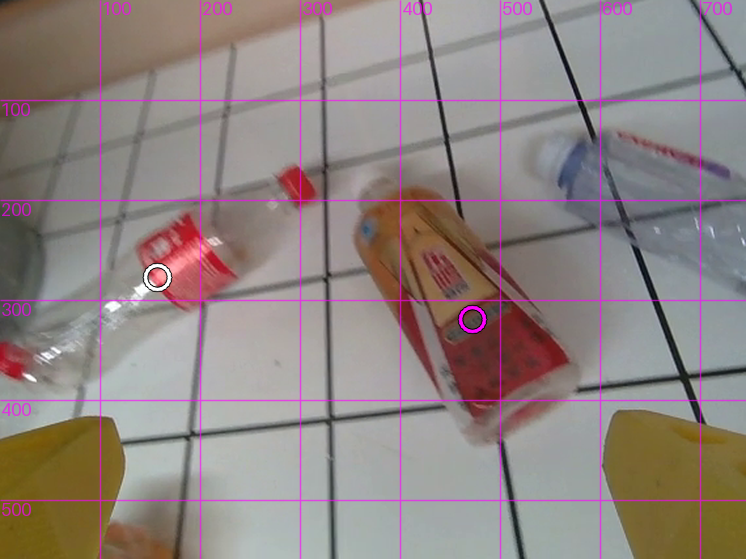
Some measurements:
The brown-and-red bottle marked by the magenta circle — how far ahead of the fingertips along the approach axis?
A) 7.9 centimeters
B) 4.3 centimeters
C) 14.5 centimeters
C) 14.5 centimeters

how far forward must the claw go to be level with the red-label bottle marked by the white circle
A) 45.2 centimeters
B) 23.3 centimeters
B) 23.3 centimeters

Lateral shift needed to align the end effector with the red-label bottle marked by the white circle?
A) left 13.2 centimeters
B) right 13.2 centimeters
A) left 13.2 centimeters

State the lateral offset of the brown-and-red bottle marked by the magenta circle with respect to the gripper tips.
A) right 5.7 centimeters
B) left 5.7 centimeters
A) right 5.7 centimeters

